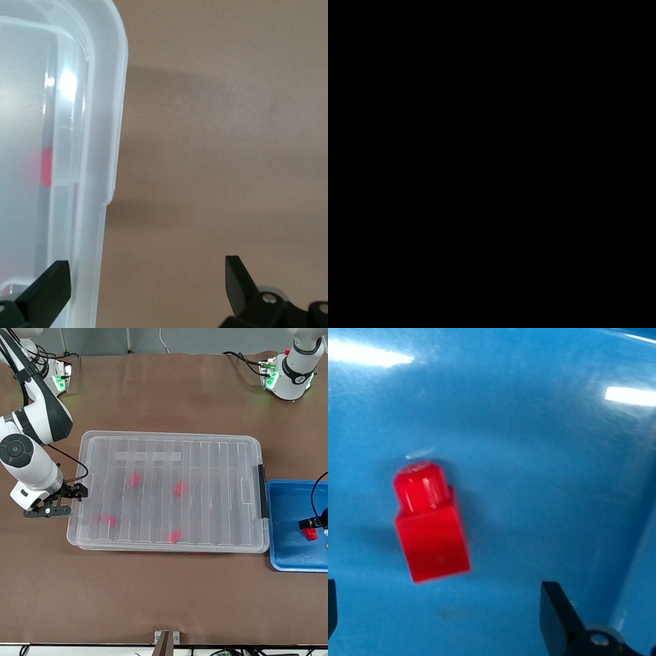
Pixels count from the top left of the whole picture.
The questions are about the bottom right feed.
What's the left-right and up-down distance between where the gripper is pointing and the red block at [428, 532]? In mm, please. Number only. Use signs: + is right and up. -> (-5, 31)
Along the viewing direction, how far away is the red block at [428, 532]? In mm, please. Number only. -> 172
